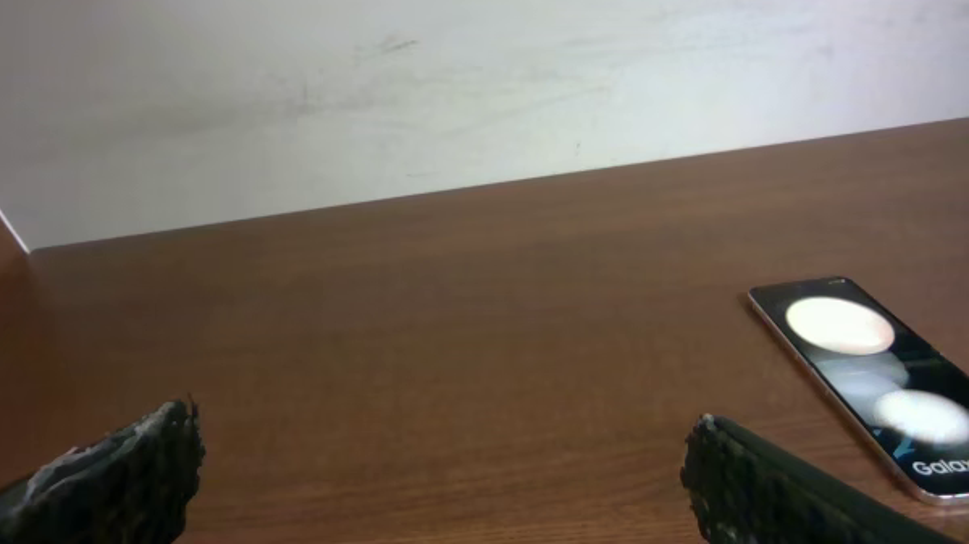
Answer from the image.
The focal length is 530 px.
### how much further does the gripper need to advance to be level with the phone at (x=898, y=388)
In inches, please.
6 in

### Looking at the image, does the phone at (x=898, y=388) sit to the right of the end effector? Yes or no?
yes

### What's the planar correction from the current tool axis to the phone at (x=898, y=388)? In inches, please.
10 in right and 5 in down

